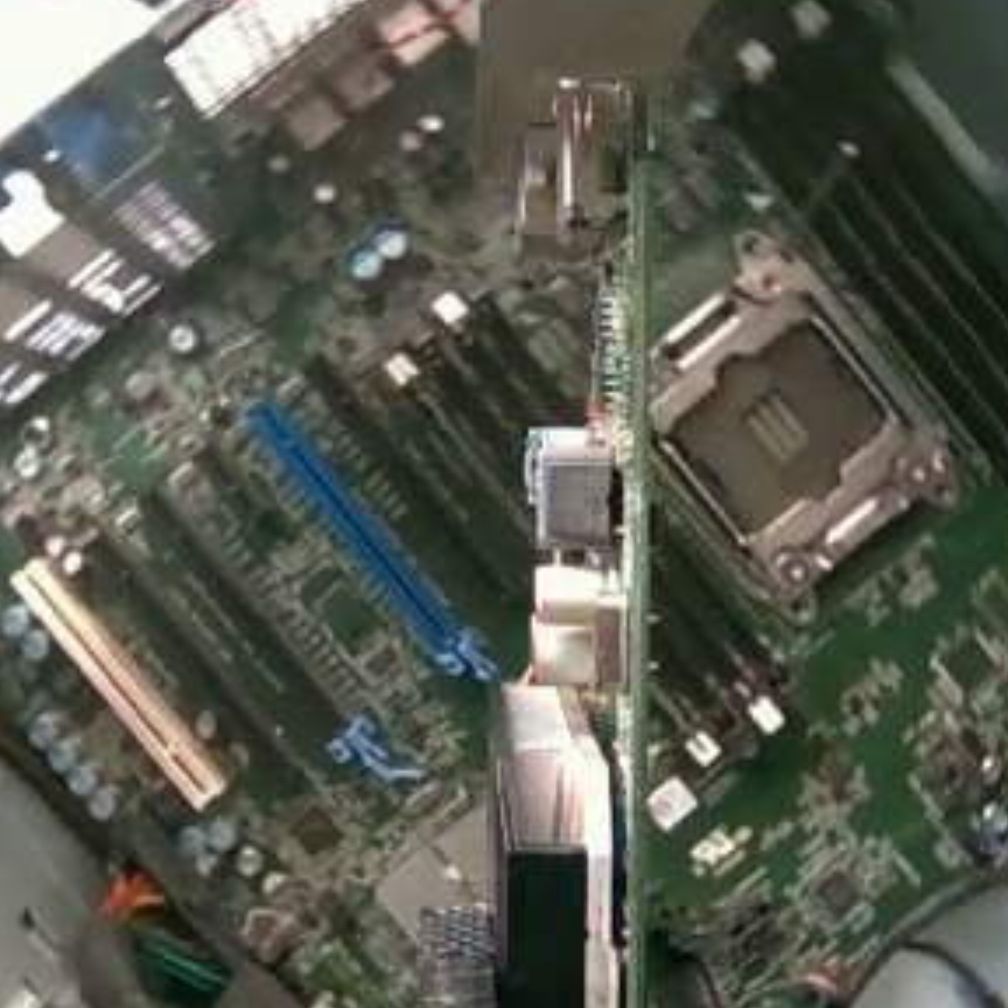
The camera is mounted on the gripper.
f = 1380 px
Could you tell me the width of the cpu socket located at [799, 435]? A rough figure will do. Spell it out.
nine centimetres

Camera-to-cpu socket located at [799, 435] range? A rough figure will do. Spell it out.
forty-one centimetres

